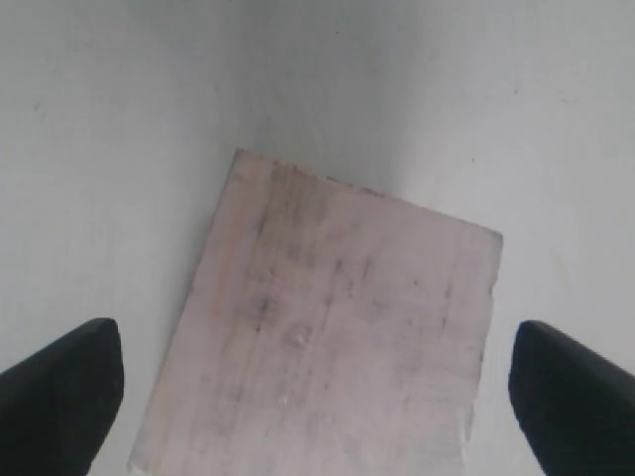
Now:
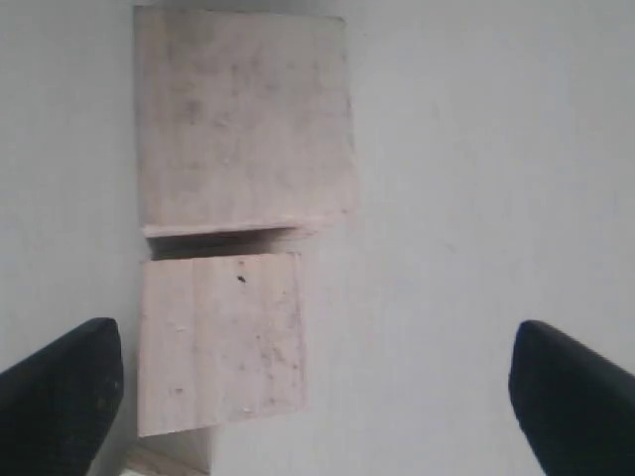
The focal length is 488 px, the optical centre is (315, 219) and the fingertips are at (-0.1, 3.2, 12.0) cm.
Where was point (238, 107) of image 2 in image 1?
[326, 323]
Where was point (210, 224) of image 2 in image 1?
out of view
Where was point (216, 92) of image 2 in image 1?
[304, 293]
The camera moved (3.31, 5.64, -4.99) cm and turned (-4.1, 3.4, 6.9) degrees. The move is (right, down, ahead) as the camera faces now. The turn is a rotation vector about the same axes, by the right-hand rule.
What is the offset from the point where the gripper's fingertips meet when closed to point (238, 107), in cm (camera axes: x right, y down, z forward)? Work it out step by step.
In image 1: (326, 323)
Lens distortion: small
With the camera's turn undone = (326, 323) rotated by (4.1, -3.4, -6.9) degrees = (307, 287)
Parallax in y = 287 - 107 = 180 px
Pixels from centre = 287 - 219 = 68 px
Depth = (focal length * move down - pixels from centre * move ahead) / parallax = (488 * 5.64 - 68 * (-4.99)) / 180 = (2752.32 - (-339.32)) / 180 = 3091.64 / 180 = 17.2 cm
Right of the camera = (x - centre x) * depth / focal length = (238 - 315) * 17.2 / 488 = -2.7 cm
Down from the camera = (y - centre y) * depth / focal length = (107 - 219) * 17.2 / 488 = -3.9 cm
From the fingertips = (right, down, depth) - fingertips = (-2.7, -3.9, 17.2) - (-0.1, 3.2, 12.0) = (-2.6, -7.1, 5.2) cm
Between the fingers? no
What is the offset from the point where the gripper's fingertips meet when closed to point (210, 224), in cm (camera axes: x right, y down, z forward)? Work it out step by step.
In image 1: out of view, so can't triangulate
Estimated depth ≈ 16.8 cm
Right of the camera = (x - centre x) * depth / focal length = (210 - 315) * 16.8 / 488 = -3.6 cm
Down from the camera = (y - centre y) * depth / focal length = (224 - 219) * 16.8 / 488 = 0.2 cm
From the fingertips = (right, down, depth) - fingertips = (-3.6, 0.2, 16.8) - (-0.1, 3.2, 12.0) = (-3.5, -3.0, 4.8) cm
Between the fingers? no
